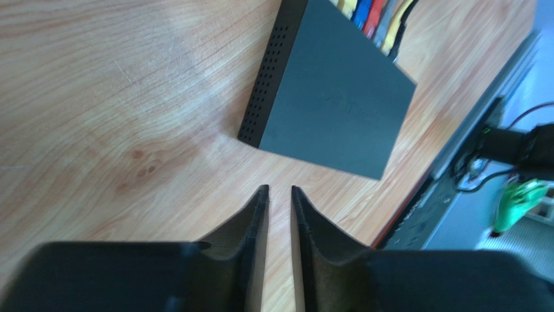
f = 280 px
lens-to-pixel (43, 79) distance: 12 centimeters
true distance pixel (160, 82) to pixel (392, 46): 20 centimeters
larger camera distance pixel (160, 82) or pixel (94, 25): pixel (160, 82)
estimated depth of pixel (392, 46): 24 centimeters
